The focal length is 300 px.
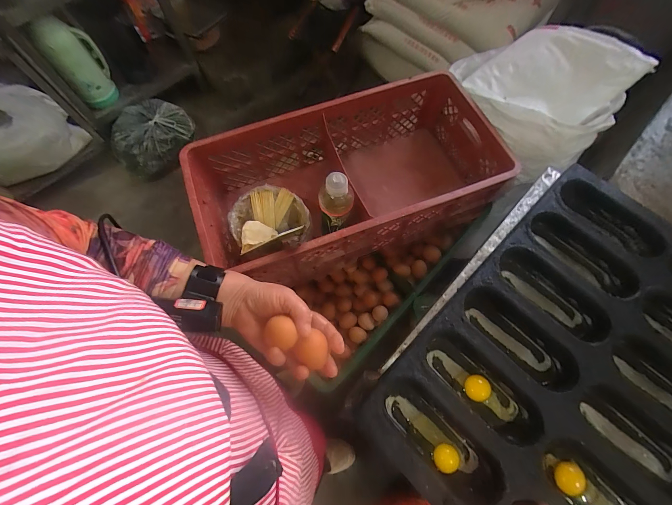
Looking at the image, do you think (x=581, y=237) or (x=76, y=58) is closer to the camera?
(x=581, y=237)

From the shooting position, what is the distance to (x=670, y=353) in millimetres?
441

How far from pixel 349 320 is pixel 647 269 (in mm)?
583

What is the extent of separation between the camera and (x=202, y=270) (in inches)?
14.05

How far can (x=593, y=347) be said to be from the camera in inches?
17.20

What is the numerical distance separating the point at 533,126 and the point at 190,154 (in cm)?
74.0

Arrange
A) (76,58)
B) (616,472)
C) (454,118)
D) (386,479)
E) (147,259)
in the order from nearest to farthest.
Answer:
(147,259) < (616,472) < (454,118) < (386,479) < (76,58)

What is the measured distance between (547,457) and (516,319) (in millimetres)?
194

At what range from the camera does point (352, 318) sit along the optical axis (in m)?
0.790

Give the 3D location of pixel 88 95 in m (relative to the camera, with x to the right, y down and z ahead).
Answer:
(-1.067, -0.679, 1.286)

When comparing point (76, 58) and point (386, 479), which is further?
point (76, 58)

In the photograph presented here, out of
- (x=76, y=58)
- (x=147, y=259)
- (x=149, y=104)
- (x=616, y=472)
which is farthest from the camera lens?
(x=149, y=104)

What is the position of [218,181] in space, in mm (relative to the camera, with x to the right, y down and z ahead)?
(-296, -179, 748)

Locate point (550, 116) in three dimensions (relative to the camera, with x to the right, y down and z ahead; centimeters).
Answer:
(43.7, -27.6, 60.5)

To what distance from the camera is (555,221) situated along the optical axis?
0.535 metres

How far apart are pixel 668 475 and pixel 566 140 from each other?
59.1 centimetres

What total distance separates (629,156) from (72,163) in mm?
2017

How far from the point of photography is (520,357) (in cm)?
46.7

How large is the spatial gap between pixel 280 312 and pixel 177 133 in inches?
54.09

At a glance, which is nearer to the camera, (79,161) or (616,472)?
(616,472)

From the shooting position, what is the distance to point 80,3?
1.085 m

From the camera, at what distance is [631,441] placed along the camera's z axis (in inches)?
16.76

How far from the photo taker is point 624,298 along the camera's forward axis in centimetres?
46.9
